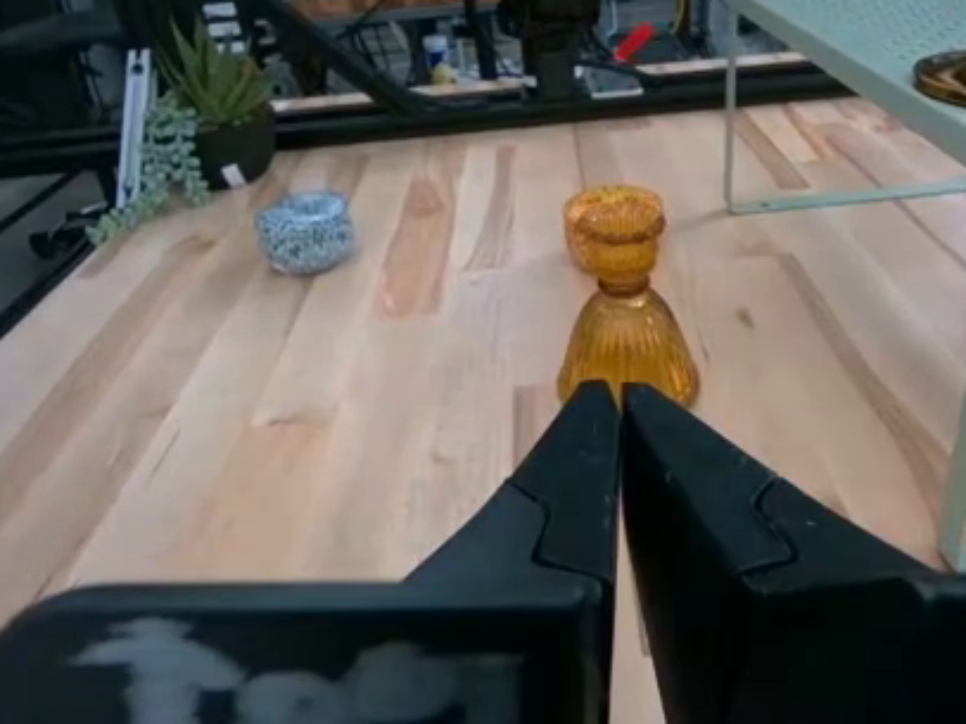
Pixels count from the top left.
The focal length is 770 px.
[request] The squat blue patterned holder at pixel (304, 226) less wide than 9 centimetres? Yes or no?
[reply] yes
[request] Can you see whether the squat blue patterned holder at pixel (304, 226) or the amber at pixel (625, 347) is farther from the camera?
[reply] the squat blue patterned holder
